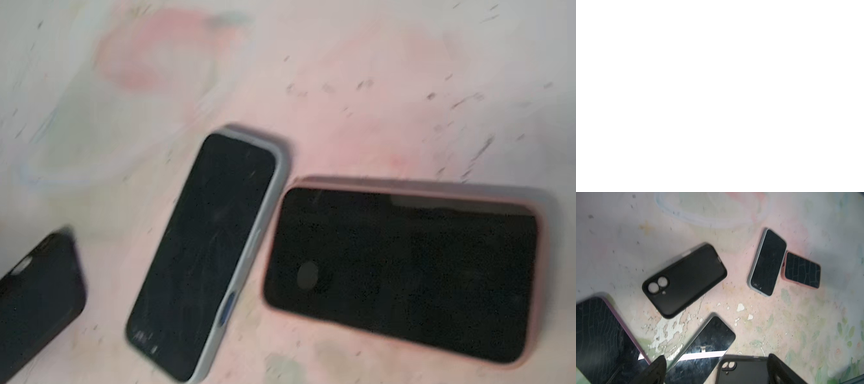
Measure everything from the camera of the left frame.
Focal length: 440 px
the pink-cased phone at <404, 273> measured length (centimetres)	14.2
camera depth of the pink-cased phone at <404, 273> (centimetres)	22.3
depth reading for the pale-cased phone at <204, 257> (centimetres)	28.0
